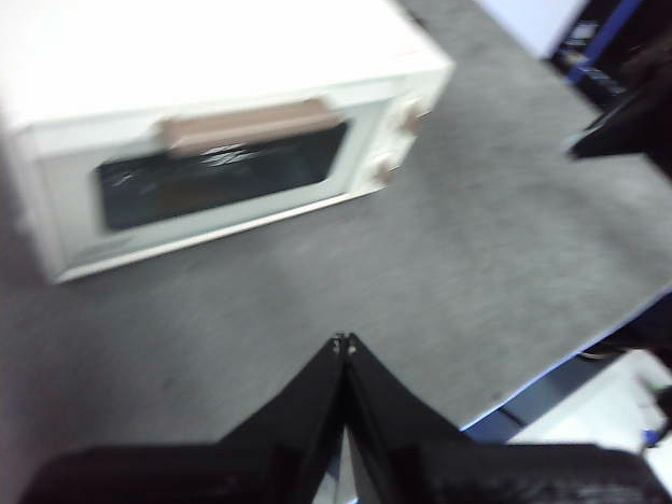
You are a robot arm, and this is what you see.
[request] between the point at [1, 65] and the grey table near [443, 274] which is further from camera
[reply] the grey table near [443, 274]
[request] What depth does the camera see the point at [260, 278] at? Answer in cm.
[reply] 49.1 cm
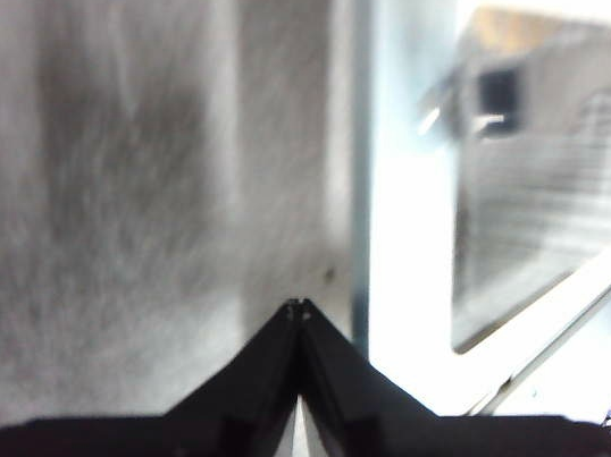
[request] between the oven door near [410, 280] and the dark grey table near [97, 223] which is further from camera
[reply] the oven door
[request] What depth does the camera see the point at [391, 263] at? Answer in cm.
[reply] 18.4 cm
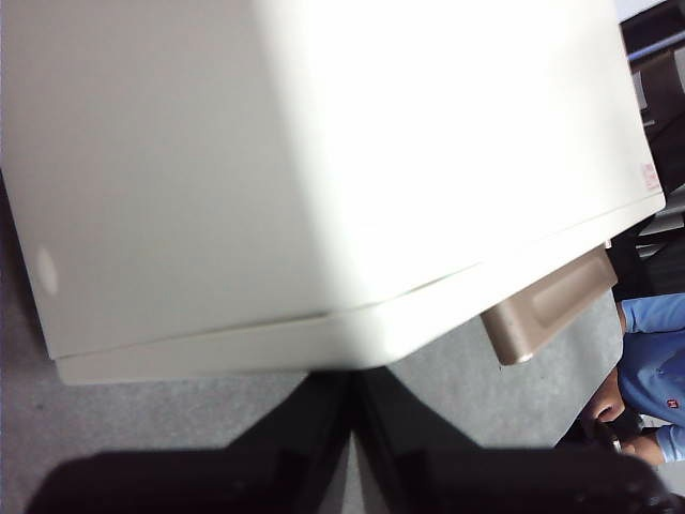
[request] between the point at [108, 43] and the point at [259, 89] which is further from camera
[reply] the point at [108, 43]
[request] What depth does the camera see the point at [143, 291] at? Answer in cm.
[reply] 14.1 cm
